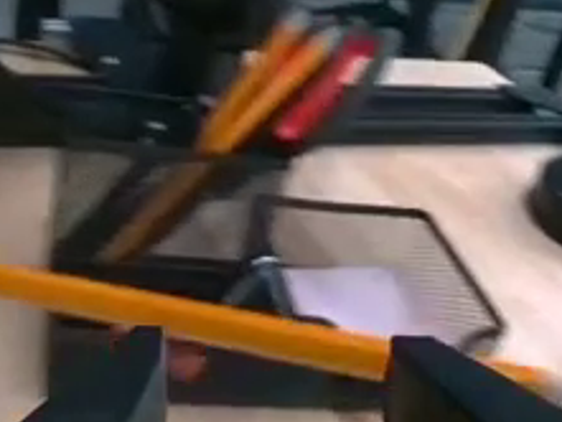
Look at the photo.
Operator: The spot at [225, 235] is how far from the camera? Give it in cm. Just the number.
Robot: 39.3
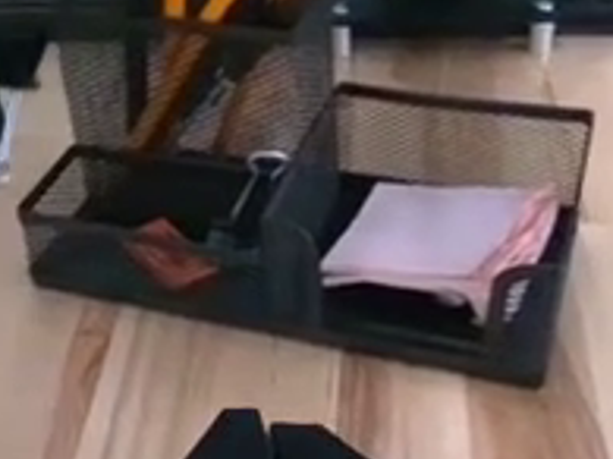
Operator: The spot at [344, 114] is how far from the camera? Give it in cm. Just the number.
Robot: 44.3
